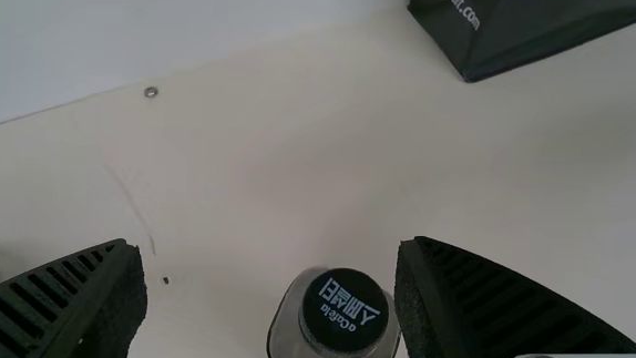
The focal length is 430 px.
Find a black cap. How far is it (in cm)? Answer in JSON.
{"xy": [345, 312], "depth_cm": 18.7}
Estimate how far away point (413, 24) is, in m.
0.49
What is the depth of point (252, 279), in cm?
36.3
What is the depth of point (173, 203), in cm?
39.2
